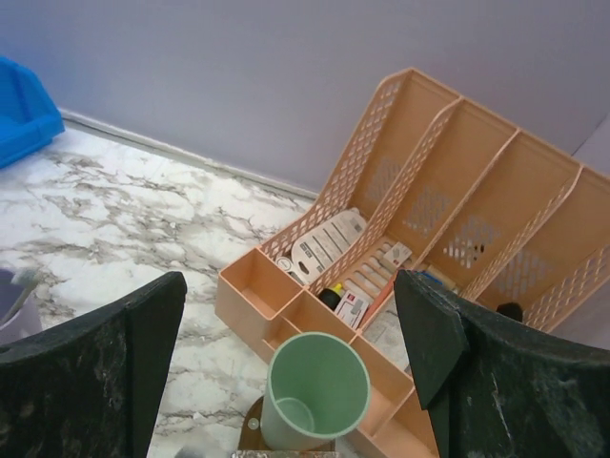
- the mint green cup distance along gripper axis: 40 millimeters
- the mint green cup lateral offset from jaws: 17 millimeters right
